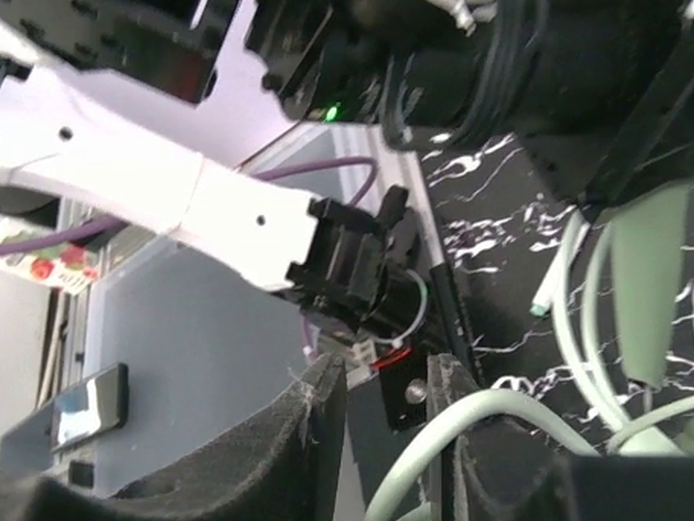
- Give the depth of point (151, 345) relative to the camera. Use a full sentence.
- Along the camera's viewing axis, point (151, 345) is 0.812 m out.
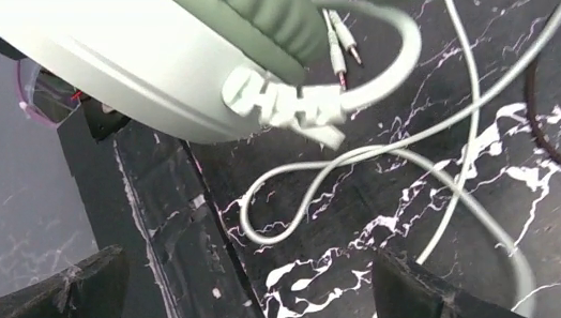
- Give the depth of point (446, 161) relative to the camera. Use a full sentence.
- Along the camera's viewing axis, point (446, 161) is 0.293 m out.
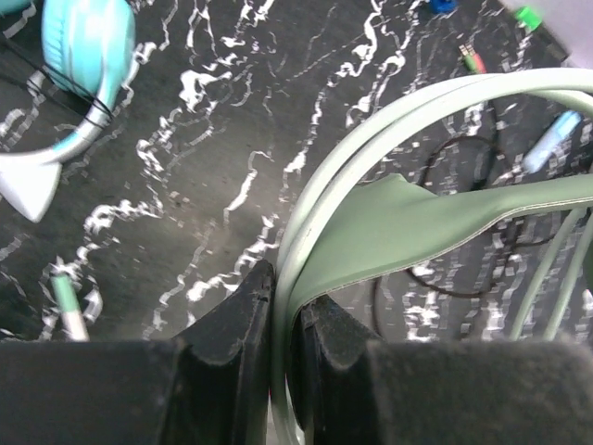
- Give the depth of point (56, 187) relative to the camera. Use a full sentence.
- Along the camera's viewing axis, point (56, 187) is 0.333 m out.
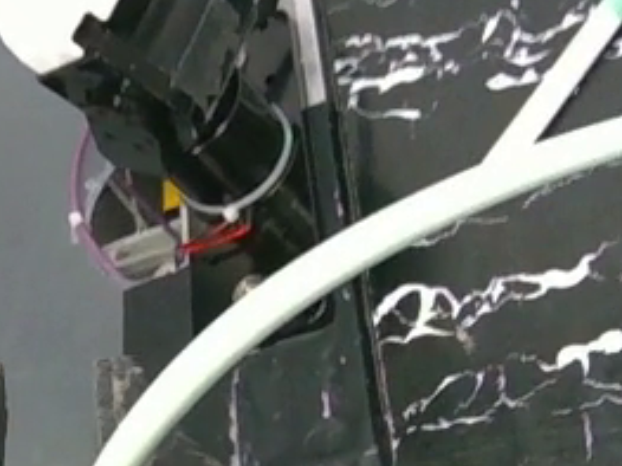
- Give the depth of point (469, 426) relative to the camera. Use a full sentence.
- Along the camera's viewing axis, point (469, 426) is 0.420 m out.
